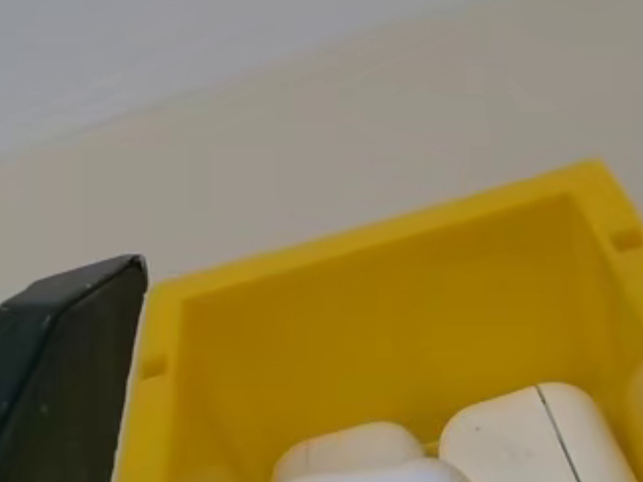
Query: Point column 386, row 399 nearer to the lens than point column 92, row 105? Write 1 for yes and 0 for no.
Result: 1
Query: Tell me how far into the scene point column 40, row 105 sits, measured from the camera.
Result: About 465mm
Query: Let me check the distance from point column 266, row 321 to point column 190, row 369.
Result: About 21mm
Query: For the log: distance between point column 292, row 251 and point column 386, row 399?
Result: About 47mm
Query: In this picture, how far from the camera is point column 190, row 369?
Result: About 183mm
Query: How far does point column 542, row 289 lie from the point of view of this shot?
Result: About 188mm
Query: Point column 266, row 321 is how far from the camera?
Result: About 190mm
